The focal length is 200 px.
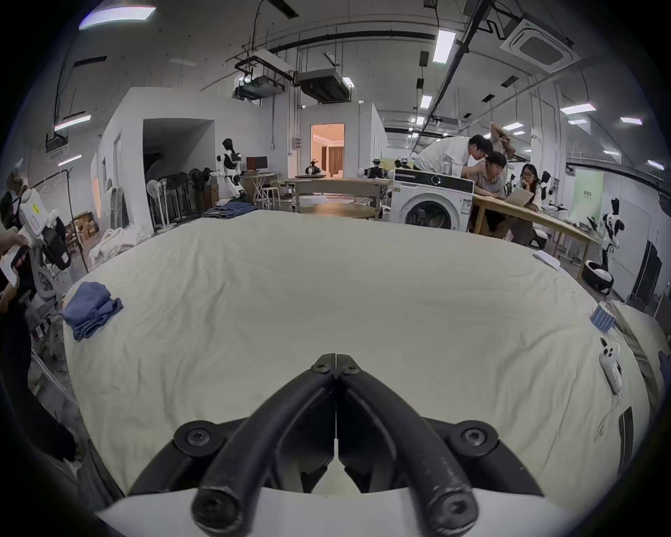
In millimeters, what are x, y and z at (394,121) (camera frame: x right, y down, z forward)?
(2434, -6069, 6519)

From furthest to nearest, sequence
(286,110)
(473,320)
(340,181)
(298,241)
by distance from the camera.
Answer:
(286,110), (340,181), (298,241), (473,320)

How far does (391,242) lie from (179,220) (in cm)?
469.3

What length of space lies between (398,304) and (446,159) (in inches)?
69.35

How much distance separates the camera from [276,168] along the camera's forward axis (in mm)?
5506

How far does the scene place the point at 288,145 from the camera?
16.932 feet

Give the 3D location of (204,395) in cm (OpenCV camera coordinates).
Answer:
(-15.8, 15.3, 17.3)

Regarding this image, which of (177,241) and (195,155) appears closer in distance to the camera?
(177,241)

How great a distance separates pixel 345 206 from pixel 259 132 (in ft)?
16.367

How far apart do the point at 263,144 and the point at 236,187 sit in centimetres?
283.5

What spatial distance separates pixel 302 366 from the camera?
0.230 m

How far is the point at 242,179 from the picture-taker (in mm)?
4113

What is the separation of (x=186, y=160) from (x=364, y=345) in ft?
20.660

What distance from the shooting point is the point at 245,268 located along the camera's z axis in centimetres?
44.8

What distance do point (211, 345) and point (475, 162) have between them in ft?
7.893

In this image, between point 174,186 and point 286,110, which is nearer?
point 174,186

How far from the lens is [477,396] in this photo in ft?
0.566

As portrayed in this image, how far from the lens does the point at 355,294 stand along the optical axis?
372mm

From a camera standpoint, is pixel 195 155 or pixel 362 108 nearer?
pixel 195 155

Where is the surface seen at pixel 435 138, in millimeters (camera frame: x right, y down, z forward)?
(4106, -5321, 6311)

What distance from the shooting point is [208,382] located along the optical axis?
190 mm

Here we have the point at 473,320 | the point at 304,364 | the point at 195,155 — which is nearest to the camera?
the point at 304,364

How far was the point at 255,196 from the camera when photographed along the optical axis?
13.973ft
